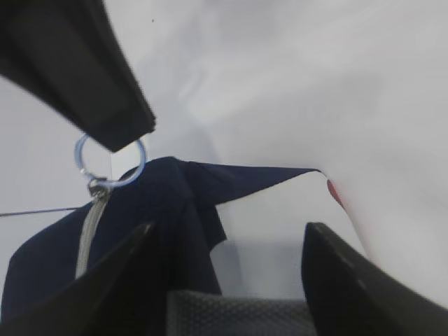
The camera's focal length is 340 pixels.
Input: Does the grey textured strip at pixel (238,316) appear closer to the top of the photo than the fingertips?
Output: No.
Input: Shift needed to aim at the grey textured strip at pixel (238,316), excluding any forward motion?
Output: Right 0.2 cm and down 1.4 cm.
